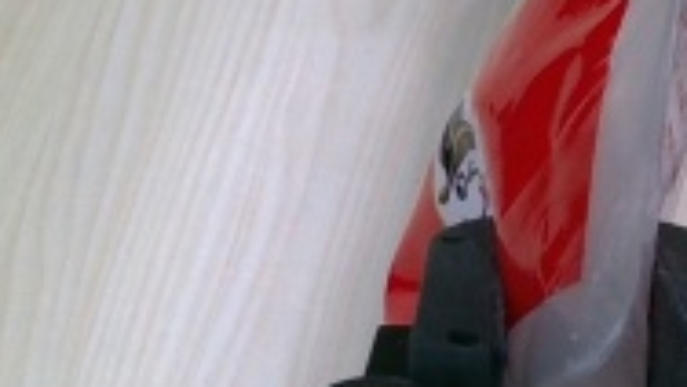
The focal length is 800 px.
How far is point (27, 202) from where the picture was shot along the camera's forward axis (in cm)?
40.1

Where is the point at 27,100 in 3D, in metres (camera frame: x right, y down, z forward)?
(-0.143, -0.041, 0.417)

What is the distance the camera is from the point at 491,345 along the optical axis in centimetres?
8.3

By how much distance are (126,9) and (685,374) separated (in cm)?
38.2

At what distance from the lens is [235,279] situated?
14.44 inches

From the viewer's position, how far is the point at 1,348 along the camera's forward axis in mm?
382

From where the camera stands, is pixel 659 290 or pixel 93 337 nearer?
pixel 659 290

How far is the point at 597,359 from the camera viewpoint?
9.3 centimetres

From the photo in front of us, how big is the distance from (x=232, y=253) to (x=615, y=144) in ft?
0.942

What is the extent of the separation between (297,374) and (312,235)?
0.203 ft

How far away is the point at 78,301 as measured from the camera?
1.248 feet

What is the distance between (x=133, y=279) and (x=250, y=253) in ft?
0.175

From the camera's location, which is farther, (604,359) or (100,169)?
(100,169)

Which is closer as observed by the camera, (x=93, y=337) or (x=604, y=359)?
(x=604, y=359)

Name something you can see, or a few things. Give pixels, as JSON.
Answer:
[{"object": "pouch", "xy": [564, 125]}]

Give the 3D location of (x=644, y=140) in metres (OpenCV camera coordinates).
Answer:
(0.038, -0.007, 0.097)

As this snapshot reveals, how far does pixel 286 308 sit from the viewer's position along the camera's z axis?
0.357m

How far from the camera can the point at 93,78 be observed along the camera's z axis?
1.355 feet
